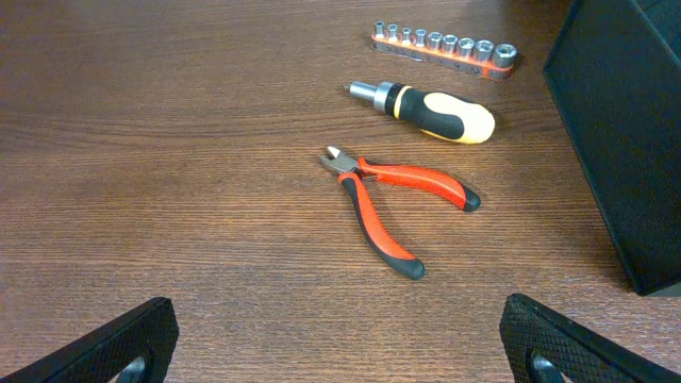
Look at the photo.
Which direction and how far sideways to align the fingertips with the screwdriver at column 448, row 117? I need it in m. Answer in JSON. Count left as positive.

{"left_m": -0.071}

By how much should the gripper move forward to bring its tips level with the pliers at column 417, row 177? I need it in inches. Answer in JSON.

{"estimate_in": 5.3}

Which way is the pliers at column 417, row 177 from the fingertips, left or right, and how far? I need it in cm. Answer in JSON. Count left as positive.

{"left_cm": -5.0}

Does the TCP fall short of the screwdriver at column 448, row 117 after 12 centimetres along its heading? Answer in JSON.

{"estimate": true}

